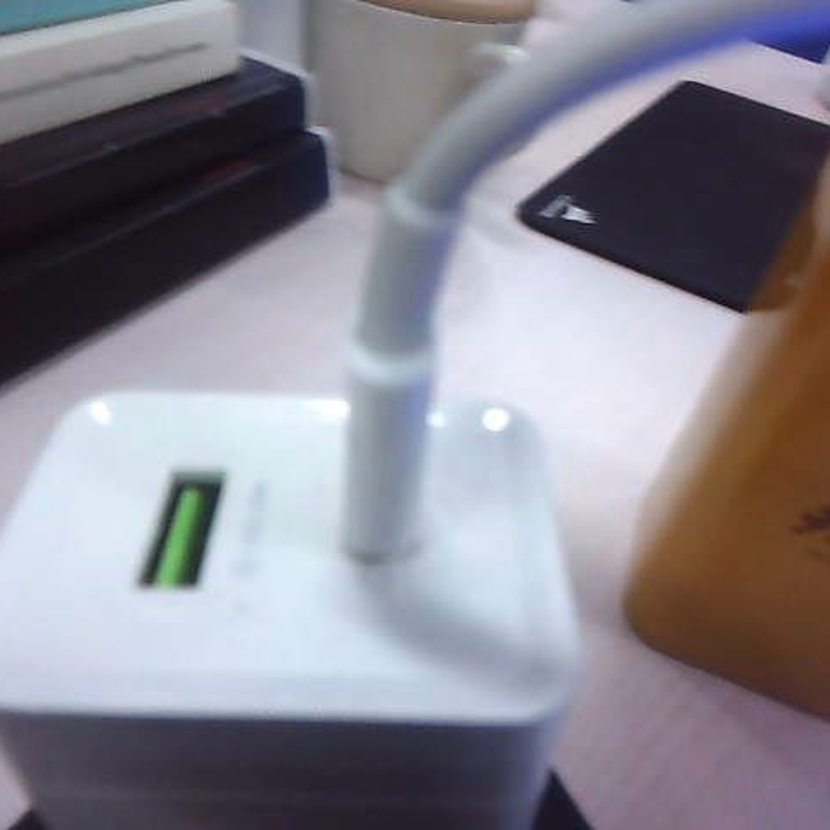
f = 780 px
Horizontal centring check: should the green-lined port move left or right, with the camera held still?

Right

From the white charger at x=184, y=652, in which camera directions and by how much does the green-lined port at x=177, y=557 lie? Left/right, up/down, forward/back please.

Left: 0.1 inches, up: 0.3 inches, forward: 0.2 inches

